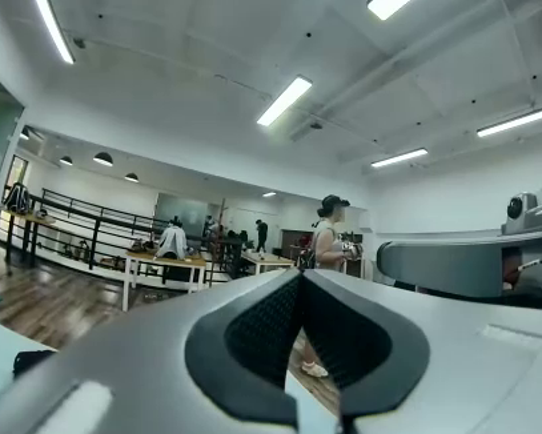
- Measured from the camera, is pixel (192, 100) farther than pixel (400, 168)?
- No
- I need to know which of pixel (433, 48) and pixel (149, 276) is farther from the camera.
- Pixel (149, 276)
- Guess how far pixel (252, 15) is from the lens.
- Approx. 164 cm
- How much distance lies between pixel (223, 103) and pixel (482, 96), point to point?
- Approx. 470 cm
